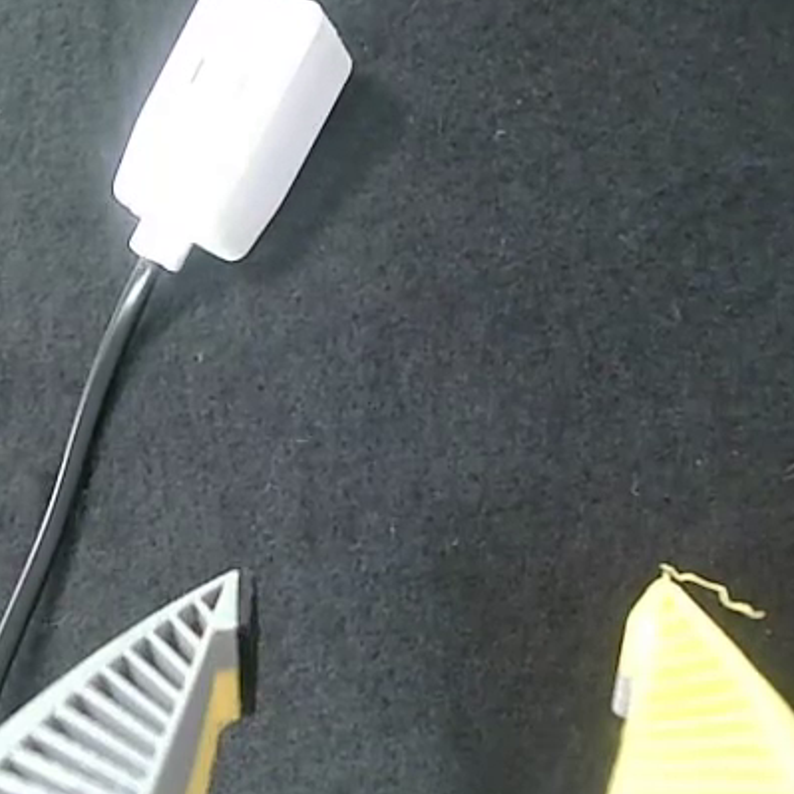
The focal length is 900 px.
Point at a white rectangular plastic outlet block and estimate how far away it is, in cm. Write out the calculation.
Position in the image: (253, 78)
Opposite edges: (152, 89), (298, 165)
Size in pixels = √((298 - 152)² + (165 - 89)²) = 165 px
Real size ≈ 3.4 cm
Depth = focal length · real size / size in pixels = 900 · 3.4 / 165 = 18.5 cm
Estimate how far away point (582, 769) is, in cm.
14.4
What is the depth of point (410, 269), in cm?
17.9
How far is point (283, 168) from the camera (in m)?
0.187
